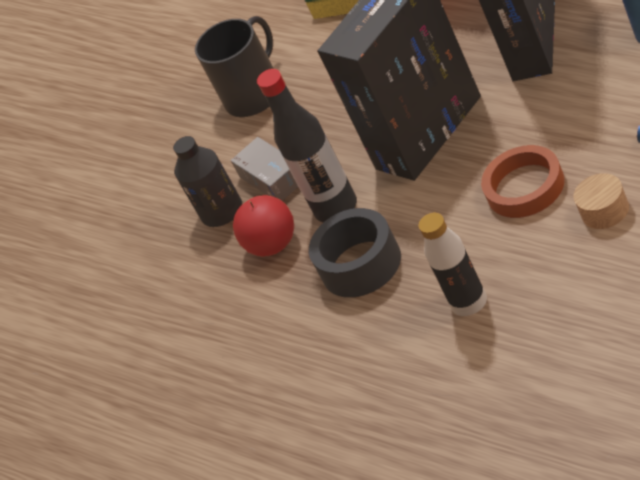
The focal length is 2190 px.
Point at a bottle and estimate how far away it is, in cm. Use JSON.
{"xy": [205, 183], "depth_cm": 280.1}
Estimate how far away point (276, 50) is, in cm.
306.0
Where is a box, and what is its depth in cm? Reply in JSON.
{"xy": [265, 169], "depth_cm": 284.4}
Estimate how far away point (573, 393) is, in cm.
245.2
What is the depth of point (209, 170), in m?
2.796
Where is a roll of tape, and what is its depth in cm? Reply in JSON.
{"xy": [362, 268], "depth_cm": 264.3}
